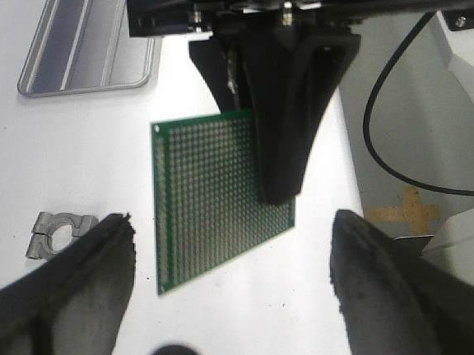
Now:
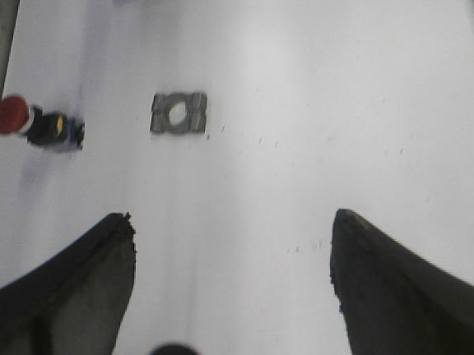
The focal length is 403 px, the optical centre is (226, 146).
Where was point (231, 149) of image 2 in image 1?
hidden
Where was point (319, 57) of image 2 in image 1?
hidden
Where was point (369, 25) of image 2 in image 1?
hidden
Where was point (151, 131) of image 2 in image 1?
[27, 257]
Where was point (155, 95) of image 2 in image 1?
[41, 213]
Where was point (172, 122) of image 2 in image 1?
[53, 249]
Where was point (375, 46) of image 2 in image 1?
hidden
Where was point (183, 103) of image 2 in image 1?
[70, 227]
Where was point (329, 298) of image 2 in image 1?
out of view
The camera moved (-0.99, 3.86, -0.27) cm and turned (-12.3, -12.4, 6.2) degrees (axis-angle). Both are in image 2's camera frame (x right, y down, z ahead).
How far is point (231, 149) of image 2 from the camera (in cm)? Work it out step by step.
In image 1: hidden, so can't triangulate
Depth by eye ≈ 33.8 cm
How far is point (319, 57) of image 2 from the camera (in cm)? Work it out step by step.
In image 1: hidden, so can't triangulate
Depth by eye ≈ 32.8 cm
